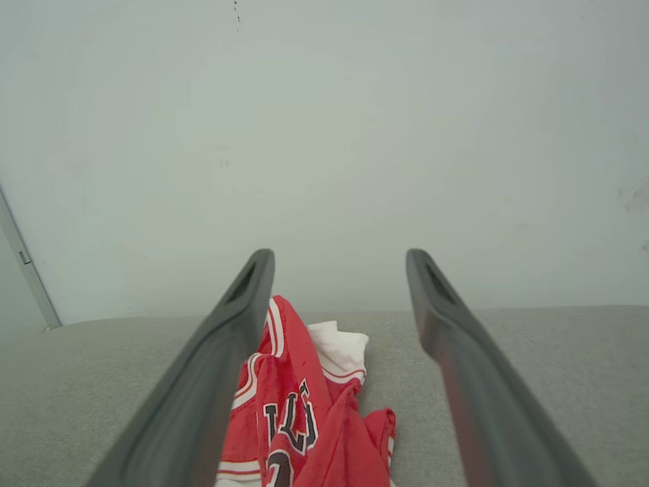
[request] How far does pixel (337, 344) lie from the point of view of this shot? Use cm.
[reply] Around 37.0 cm.
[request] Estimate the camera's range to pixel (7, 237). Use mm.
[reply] The depth is 850 mm.
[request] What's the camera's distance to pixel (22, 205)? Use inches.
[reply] 33.3 in.
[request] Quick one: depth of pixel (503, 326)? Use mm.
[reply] Depth: 403 mm.
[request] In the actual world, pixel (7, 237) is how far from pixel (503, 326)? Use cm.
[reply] Roughly 114.7 cm.
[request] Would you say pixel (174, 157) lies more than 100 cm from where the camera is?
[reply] No
